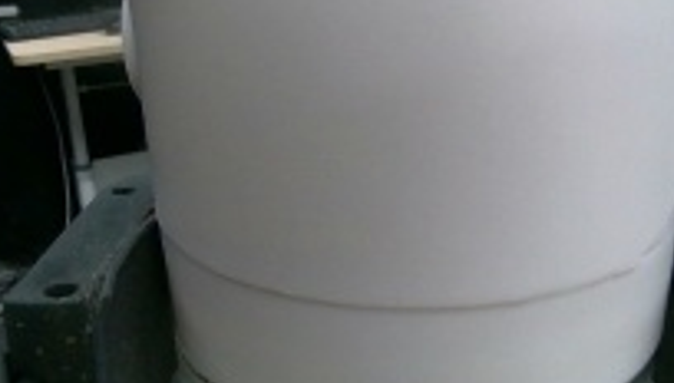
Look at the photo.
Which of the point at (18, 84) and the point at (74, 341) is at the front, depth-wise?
point at (74, 341)
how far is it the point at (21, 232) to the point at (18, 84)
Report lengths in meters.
0.41
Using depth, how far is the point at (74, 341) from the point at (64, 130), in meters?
1.81
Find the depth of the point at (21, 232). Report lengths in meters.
1.97
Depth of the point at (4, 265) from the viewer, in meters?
1.97
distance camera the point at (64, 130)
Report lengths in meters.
1.74
